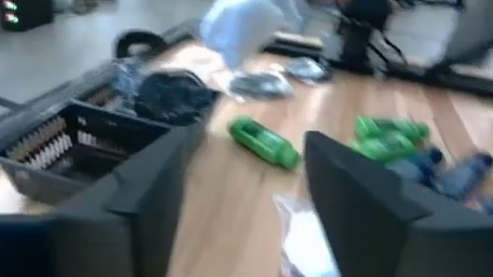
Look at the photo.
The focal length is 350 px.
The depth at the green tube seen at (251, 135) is 0.440 metres.
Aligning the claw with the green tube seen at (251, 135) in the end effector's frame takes 0.035 metres to the right and 0.149 metres down.
